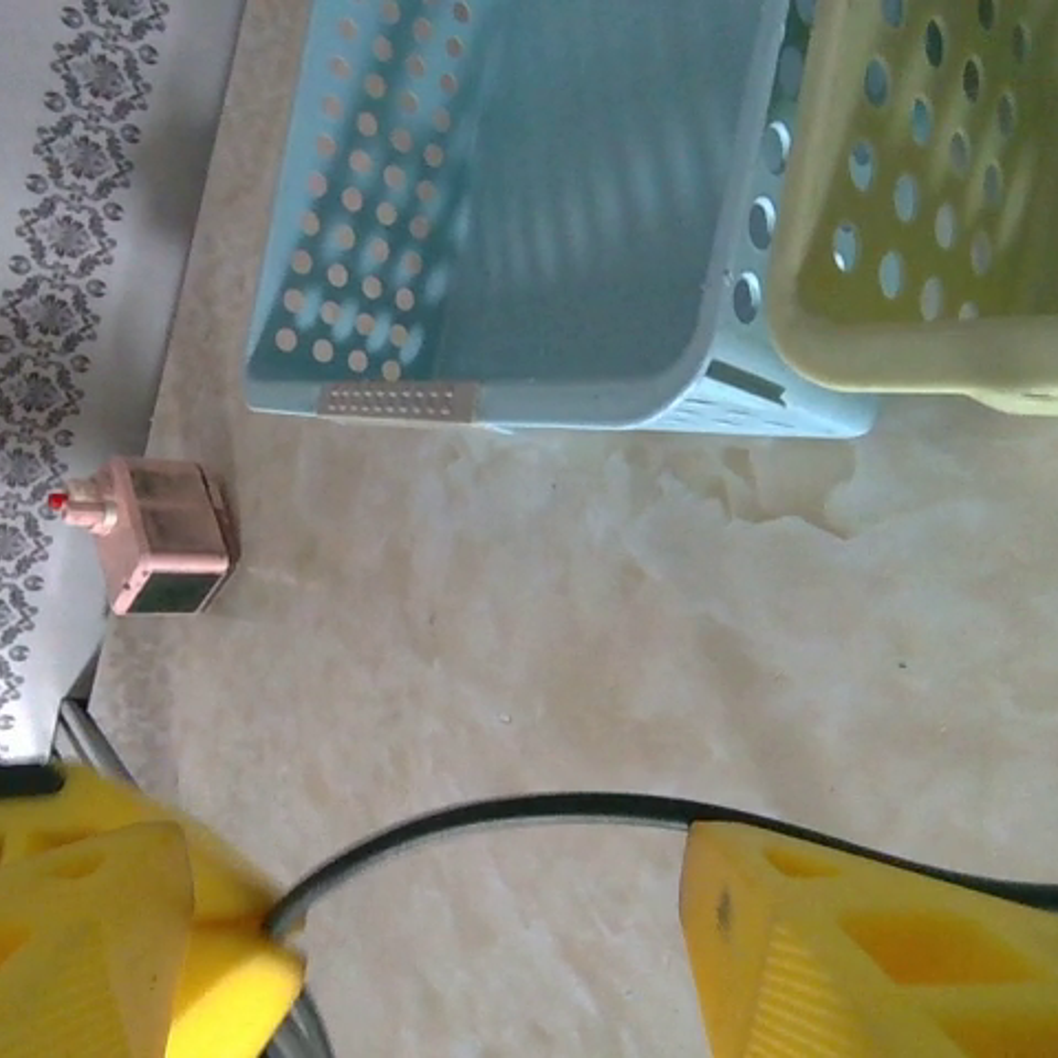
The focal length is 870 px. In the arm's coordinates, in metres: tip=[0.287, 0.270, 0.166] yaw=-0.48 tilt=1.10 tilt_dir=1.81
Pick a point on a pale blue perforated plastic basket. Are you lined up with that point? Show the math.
Pale blue perforated plastic basket: at (523, 219)
Spot straight below the gripper: (1005, 823)
Offset right in the image ≈ -0.126 m
Offset up in the image ≈ 0.218 m
Image right, in the arm's axes = (cos(yaw), sin(yaw)) = (cos(-0.48), sin(-0.48)) = (0.887, -0.462)
Image up, in the arm's axes = (-sin(yaw), cos(yaw)) = (0.462, 0.887)
Move = offset right × image right + offset up × image up = -0.126 × (0.887, -0.462) + 0.218 × (0.462, 0.887) = (-0.011, 0.252) m
Goal = tip + move = (0.287, 0.270) + (-0.011, 0.252) = (0.276, 0.522) m
Distance to move = √((-0.011)² + 0.252²) = 0.252 m
Lined up (within 0.02 m)? 0.252 ≥ 0.02, so no
